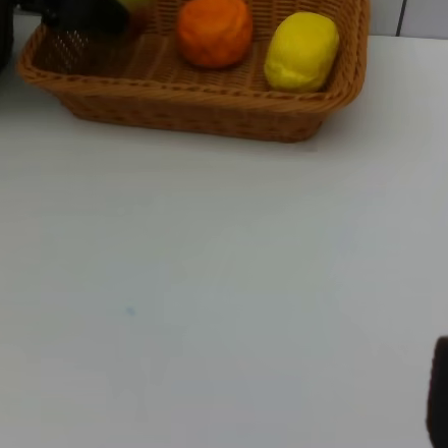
- Tell me which way, left or right, the TCP should go for the tan basket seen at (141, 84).
- Horizontally, the tan basket is offset from the gripper to the left.
- Still short of the tan basket after the jaws advance 10 inches straight ahead? Reply YES or NO.
- YES
